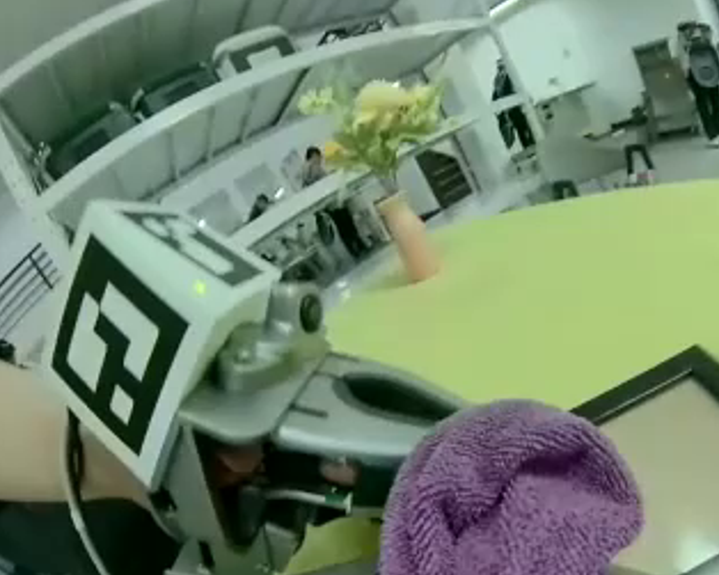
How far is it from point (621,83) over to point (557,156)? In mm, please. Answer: 3869 mm.
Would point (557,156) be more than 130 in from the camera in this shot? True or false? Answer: False.
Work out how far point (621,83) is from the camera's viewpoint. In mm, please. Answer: 3578 mm.
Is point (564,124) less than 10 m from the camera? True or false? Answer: True.
